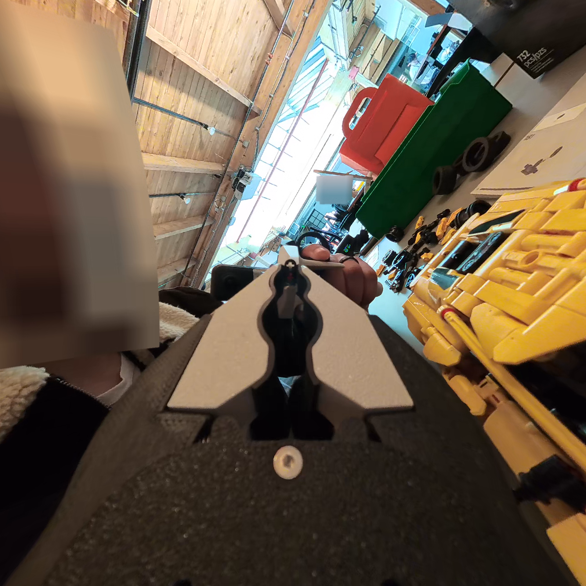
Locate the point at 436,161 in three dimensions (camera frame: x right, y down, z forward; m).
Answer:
(0.261, -0.238, 0.445)

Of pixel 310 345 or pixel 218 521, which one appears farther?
pixel 310 345

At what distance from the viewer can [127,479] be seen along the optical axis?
50mm

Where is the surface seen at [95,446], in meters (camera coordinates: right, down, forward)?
(-0.045, 0.035, 0.056)

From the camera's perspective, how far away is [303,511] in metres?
0.043

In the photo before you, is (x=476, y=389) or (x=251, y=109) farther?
(x=251, y=109)

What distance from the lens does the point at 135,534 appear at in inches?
1.61

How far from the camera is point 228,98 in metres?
4.084

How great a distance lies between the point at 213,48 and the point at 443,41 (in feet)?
9.965

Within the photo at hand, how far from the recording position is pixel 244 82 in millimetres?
4172

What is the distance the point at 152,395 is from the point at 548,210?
152mm

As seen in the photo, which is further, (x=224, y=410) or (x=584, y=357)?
(x=584, y=357)

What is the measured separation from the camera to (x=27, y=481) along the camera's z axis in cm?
18.5

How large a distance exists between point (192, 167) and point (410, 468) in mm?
4630

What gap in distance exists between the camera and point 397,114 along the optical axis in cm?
90.6

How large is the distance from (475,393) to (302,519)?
0.098 metres

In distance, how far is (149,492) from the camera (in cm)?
4.5

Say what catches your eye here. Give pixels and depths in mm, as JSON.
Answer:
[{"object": "green bin", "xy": [428, 164], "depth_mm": 450}, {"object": "red bin", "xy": [380, 127], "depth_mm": 921}, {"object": "large yellow lego car model", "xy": [507, 285], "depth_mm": 92}]
